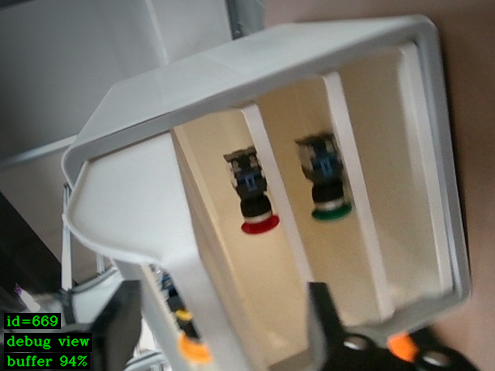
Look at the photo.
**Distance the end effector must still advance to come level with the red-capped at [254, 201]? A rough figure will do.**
about 23 centimeters

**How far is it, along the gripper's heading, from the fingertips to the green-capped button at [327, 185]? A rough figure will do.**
about 22 centimeters

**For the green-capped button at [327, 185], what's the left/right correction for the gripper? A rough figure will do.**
right: 8 centimeters

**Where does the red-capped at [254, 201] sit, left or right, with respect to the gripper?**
right

